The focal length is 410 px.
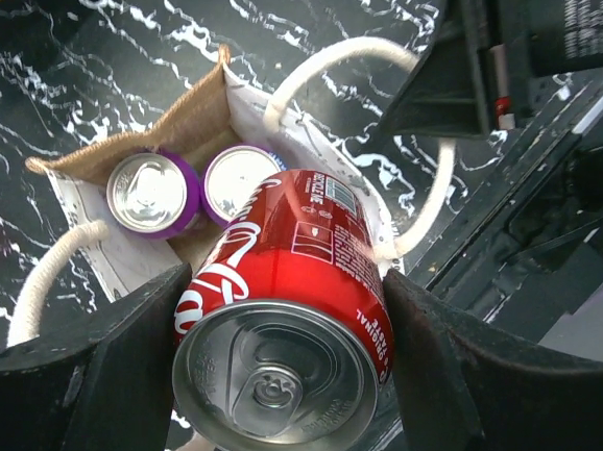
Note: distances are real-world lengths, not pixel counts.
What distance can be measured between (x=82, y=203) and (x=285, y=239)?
0.177m

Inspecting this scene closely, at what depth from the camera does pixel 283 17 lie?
39.7cm

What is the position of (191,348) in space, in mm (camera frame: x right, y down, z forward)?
(-28, 31, 104)

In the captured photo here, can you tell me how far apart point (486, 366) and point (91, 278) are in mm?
388

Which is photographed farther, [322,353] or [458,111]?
[458,111]

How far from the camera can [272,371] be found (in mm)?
102

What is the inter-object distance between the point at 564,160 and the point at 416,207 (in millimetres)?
155

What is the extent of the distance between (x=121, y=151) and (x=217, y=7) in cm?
22.0

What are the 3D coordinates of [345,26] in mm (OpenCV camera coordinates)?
(44, -197, 403)

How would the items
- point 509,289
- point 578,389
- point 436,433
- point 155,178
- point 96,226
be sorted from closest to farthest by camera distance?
1. point 578,389
2. point 436,433
3. point 96,226
4. point 155,178
5. point 509,289

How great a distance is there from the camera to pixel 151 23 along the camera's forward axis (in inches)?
15.22

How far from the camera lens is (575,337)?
16.40 inches

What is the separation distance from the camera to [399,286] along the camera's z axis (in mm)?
120

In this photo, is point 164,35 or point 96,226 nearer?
point 96,226

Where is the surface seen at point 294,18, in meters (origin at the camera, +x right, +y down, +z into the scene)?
(-0.007, -0.204, 0.398)

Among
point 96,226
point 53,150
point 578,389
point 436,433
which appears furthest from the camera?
point 53,150

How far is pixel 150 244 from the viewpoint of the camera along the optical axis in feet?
1.080

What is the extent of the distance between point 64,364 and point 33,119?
1.311 feet

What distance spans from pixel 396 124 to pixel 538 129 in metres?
0.227

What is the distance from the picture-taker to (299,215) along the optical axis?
0.430ft

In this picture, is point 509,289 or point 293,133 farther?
point 509,289

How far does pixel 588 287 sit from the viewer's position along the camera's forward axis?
1.371 ft

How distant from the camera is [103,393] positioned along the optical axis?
0.240 feet
